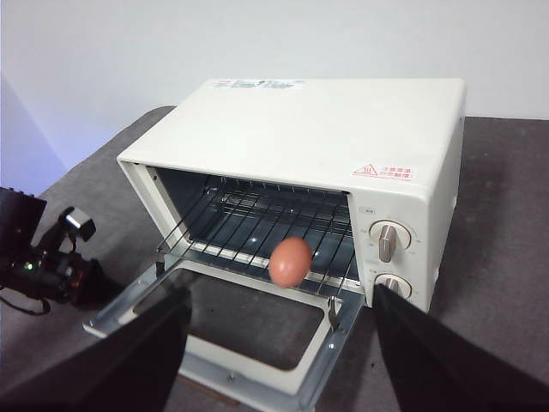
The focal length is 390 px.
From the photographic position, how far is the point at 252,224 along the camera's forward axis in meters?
0.613

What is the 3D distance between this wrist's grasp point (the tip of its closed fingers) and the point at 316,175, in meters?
0.238

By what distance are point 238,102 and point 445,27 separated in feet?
1.288

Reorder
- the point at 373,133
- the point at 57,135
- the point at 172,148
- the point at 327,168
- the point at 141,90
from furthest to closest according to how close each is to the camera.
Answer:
the point at 57,135, the point at 141,90, the point at 172,148, the point at 373,133, the point at 327,168

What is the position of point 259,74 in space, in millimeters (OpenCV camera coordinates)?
(-49, -290, 859)

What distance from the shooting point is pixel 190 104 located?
53.0 cm

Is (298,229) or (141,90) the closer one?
(298,229)

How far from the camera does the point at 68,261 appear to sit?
0.504 meters

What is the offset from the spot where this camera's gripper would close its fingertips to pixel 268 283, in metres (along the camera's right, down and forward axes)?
(-0.017, 0.073, 0.381)

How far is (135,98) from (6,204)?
710 mm

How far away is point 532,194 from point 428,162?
32.2cm

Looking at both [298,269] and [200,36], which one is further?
[200,36]

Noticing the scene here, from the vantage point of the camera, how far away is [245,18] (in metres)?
0.782

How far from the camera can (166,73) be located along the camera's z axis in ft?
3.188

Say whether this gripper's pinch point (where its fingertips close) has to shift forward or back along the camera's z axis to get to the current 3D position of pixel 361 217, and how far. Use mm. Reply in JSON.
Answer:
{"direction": "forward", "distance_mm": 226}

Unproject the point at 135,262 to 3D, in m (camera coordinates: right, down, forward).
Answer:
(-0.236, 0.093, 0.625)

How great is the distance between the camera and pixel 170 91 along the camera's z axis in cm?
100.8

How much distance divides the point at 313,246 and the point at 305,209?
0.072 m

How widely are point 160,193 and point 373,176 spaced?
0.278 m

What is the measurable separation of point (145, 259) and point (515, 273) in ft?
1.724

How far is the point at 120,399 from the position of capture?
8.0 centimetres

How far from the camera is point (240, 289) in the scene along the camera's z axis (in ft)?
1.767

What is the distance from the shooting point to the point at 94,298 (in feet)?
1.911

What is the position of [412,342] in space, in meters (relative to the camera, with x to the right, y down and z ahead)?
(0.031, 0.032, 0.091)

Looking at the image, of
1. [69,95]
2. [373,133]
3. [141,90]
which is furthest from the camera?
[69,95]

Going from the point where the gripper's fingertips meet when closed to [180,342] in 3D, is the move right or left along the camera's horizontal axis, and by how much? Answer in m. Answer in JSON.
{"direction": "left", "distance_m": 0.030}

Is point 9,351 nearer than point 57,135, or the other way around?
point 9,351
